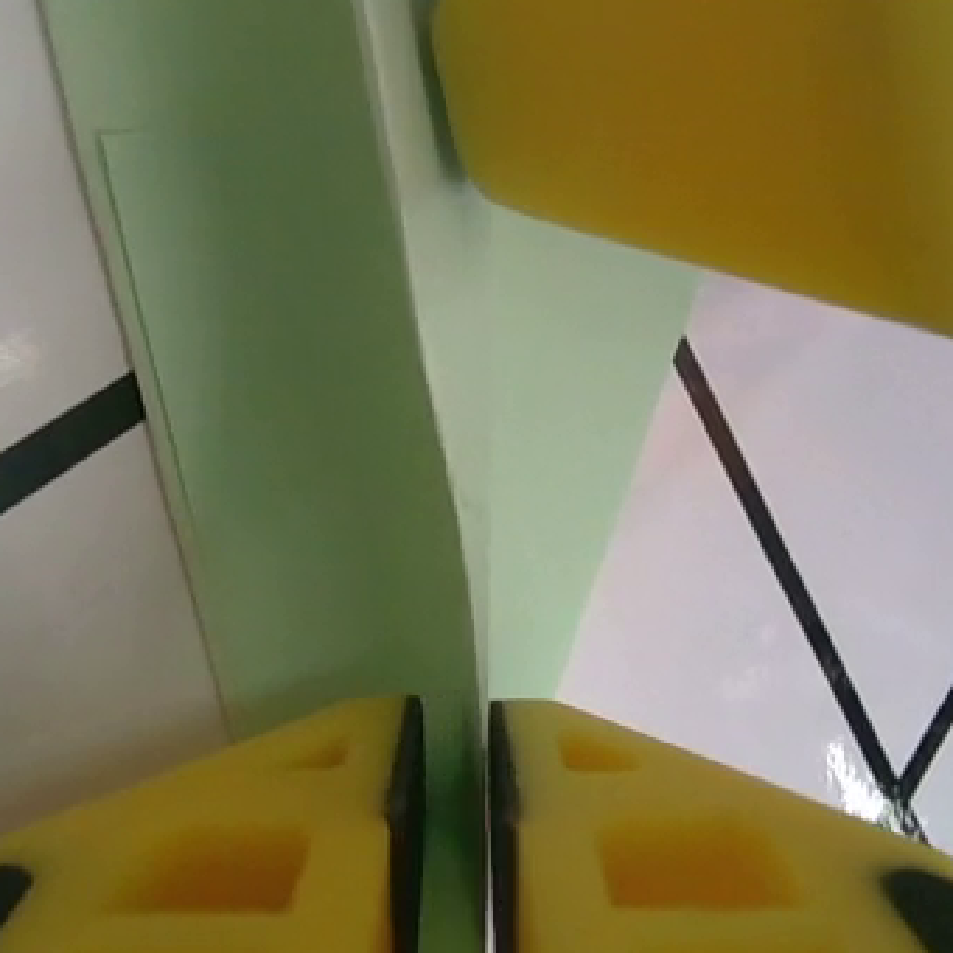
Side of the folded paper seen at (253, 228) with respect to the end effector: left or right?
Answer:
Left
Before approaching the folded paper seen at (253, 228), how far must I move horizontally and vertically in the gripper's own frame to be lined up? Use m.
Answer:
Left by 0.018 m / up by 0.039 m
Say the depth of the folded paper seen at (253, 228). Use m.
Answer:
0.095 m
